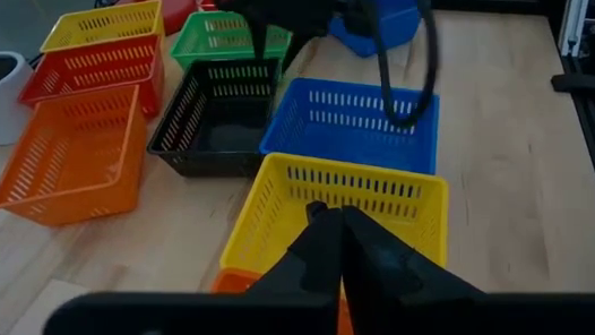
gripper advance to level with the orange basket near (80, 153): 12.4 inches
the black basket near (214, 122) axial distance ahead of gripper: 13.9 inches
the yellow basket near (401, 197) side-to-side offset from the jaws: 2.6 inches to the right
sideways move to the orange basket near (80, 153): 11.3 inches to the left
sideways alignment to the black basket near (214, 122): 5.3 inches to the left
the blue basket near (329, 125) separation from fingertips: 12.8 inches
